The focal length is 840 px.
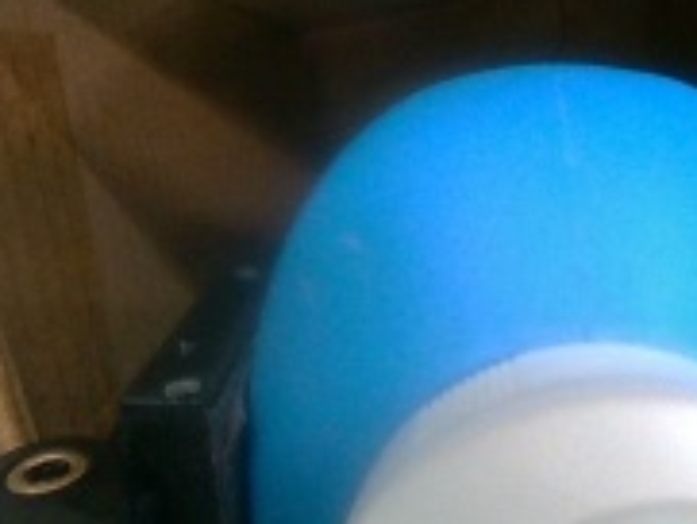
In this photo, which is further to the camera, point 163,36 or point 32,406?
point 163,36

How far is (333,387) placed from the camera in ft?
0.241

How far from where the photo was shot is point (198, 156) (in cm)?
13.5

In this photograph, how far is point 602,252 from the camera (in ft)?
0.227

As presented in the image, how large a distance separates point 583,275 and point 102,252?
2.02 inches

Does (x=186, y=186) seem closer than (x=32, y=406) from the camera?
No

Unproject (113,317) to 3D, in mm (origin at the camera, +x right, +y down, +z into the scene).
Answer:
(-22, 5, 85)

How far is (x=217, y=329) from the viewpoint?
3.31 inches

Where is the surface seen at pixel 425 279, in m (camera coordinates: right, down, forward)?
(0.007, 0.001, 0.071)

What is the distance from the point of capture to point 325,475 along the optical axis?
73 millimetres

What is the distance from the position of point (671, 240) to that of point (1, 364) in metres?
0.061

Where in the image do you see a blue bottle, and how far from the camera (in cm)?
(560,271), 6.9 cm

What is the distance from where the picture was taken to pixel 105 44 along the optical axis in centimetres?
10.8

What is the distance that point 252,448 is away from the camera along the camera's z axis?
0.261 ft

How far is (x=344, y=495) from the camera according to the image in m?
0.072

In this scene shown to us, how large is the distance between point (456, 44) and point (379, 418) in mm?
175

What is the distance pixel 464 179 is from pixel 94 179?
0.047 meters

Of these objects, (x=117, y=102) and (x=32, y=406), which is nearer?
(x=32, y=406)
